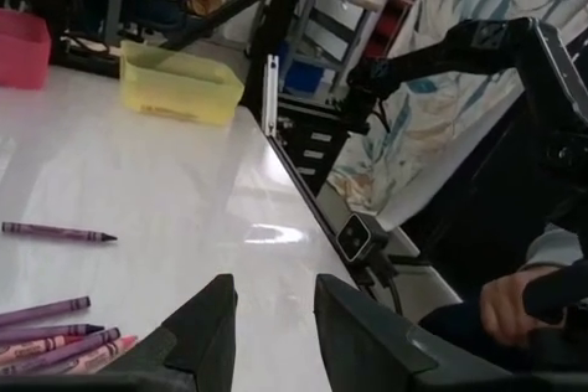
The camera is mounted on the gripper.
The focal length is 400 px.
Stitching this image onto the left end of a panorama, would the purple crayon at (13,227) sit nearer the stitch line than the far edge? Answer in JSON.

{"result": "no"}

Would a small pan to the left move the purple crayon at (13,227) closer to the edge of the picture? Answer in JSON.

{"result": "no"}

